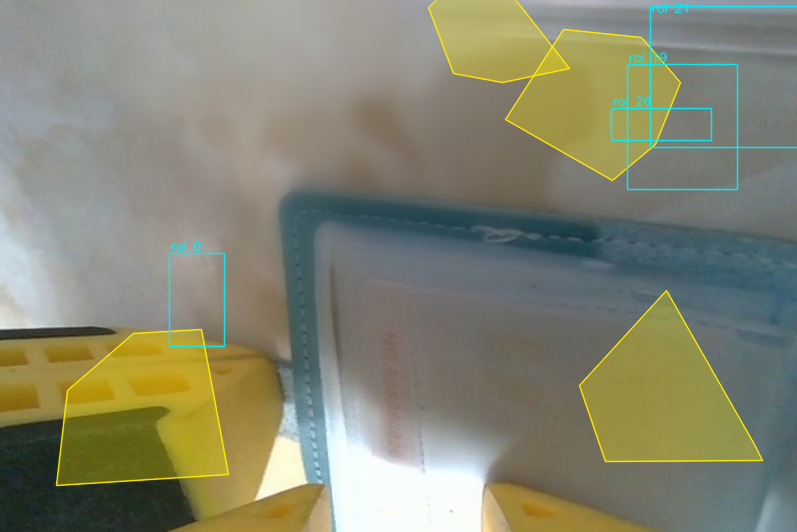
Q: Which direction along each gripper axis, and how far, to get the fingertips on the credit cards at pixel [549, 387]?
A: right 2.3 centimeters / up 2.5 centimeters / forward 0.1 centimeters
